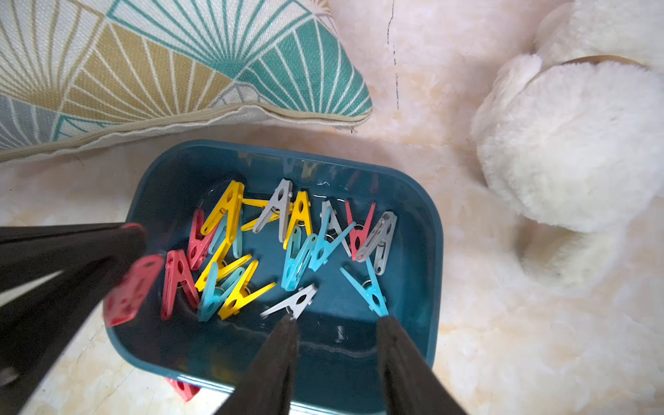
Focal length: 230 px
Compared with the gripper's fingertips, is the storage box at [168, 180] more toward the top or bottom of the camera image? top
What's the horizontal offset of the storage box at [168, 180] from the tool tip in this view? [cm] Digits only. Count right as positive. -15.2
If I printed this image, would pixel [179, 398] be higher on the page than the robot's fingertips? no
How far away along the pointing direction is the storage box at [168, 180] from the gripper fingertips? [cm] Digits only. 13.4
